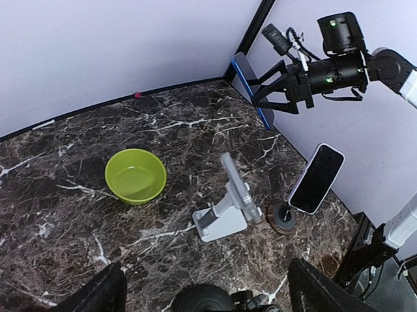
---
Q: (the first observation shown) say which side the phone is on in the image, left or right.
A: right
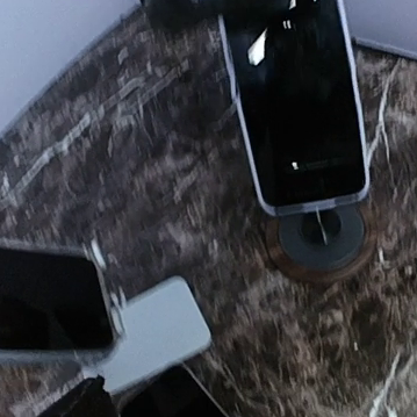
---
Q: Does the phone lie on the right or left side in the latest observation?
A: right
